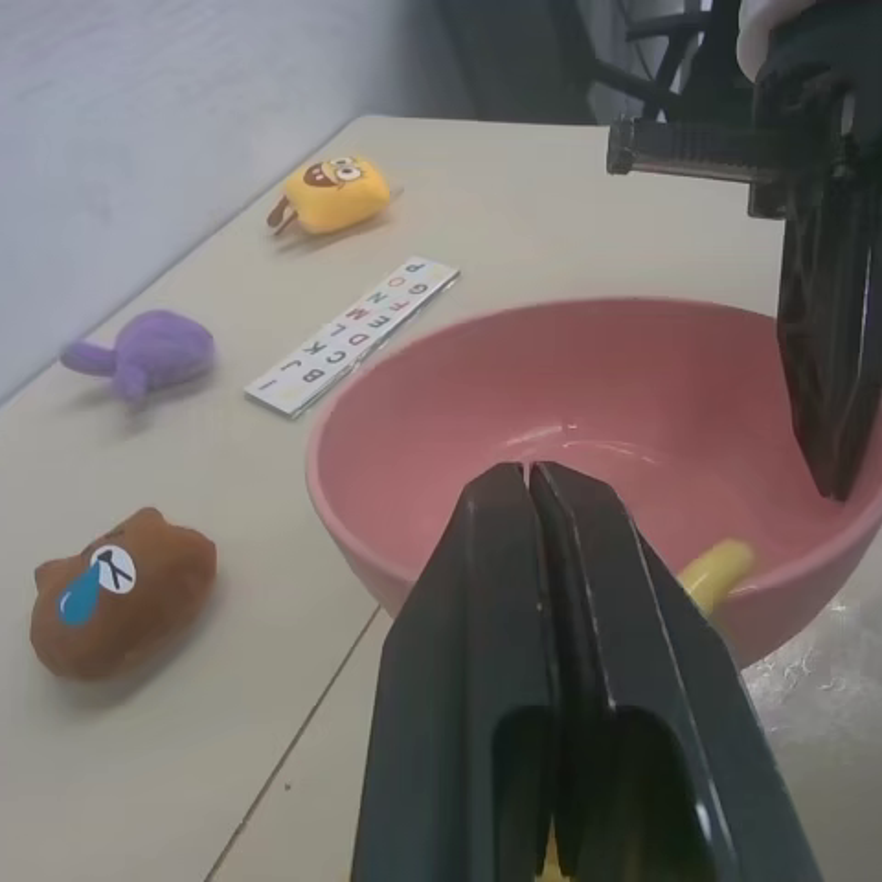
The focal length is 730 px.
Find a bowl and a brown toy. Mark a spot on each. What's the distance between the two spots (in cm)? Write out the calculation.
Bowl: pixel (655, 395), depth ≈ 22.1 cm
Brown toy: pixel (113, 605), depth ≈ 35.7 cm
Difference across the image ≈ 25.3 cm
Depth difference = 35.7 - 22.1 = 13.6 cm
Total distance = sqrt(difference across the image^2 + depth difference^2) = sqrt(25.3^2 + 13.6^2) = 28.7 cm
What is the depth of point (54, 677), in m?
0.38
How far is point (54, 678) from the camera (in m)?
0.38
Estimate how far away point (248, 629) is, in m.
0.39
